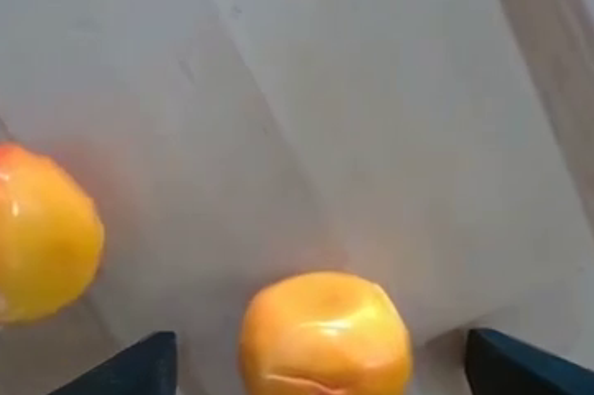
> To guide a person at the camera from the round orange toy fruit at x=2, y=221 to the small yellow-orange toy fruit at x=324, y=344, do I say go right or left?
Right.
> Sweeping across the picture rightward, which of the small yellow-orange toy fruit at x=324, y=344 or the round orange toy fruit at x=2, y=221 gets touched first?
The round orange toy fruit.
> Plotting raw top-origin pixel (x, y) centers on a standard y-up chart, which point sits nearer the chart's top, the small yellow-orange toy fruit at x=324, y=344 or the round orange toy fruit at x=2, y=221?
The small yellow-orange toy fruit.
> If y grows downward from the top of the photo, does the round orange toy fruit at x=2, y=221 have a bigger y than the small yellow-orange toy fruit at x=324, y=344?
No.
